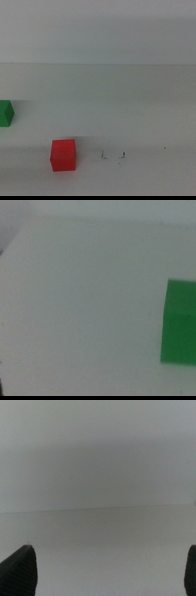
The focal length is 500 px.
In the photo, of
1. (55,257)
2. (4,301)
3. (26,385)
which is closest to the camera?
(26,385)

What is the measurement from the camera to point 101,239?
1.937 ft

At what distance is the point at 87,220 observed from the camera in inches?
25.14

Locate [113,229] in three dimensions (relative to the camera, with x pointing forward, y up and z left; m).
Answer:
(0.614, 0.085, -0.020)

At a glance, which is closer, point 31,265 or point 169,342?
point 169,342

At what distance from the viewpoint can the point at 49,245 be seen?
0.58 m

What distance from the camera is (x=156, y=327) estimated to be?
0.44 meters

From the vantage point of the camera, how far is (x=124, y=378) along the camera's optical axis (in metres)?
0.38

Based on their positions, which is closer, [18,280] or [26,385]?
[26,385]

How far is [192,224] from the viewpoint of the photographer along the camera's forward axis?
2.045 feet

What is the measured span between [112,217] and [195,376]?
0.31 m

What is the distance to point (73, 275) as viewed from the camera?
520 millimetres

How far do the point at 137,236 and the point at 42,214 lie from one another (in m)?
0.14

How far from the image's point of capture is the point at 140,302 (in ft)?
1.55

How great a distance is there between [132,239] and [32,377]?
25.6cm

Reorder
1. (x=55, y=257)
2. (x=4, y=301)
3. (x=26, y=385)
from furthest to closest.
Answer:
1. (x=55, y=257)
2. (x=4, y=301)
3. (x=26, y=385)

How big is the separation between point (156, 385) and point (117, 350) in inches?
2.05

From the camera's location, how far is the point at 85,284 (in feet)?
1.65

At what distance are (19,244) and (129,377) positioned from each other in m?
0.26

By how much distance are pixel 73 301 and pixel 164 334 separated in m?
0.12

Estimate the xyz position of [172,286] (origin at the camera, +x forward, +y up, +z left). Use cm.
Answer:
(40.2, 0.9, -6.0)

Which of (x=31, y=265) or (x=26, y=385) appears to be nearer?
(x=26, y=385)

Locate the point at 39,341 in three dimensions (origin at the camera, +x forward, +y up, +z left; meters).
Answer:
(0.427, -0.036, 0.049)
